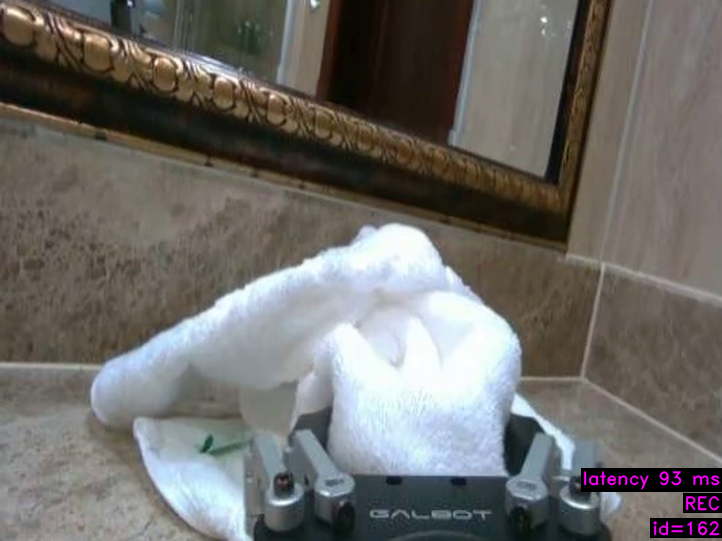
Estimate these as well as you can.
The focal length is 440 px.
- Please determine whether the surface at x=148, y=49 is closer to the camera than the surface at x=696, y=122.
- Yep.
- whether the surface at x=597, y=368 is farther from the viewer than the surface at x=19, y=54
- Yep.
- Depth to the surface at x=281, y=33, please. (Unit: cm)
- The surface at x=281, y=33 sits about 43.5 centimeters away.
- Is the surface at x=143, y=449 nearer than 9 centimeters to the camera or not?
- Nope.
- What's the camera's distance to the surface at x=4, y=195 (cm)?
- Close to 25.4 centimeters.
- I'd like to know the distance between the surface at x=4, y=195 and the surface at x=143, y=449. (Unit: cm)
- Estimated: 13.7 centimeters.
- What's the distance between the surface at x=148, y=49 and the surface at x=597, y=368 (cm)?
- About 49.3 centimeters, straight-line.
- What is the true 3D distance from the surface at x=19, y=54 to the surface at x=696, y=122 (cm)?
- My estimate is 57.5 centimeters.
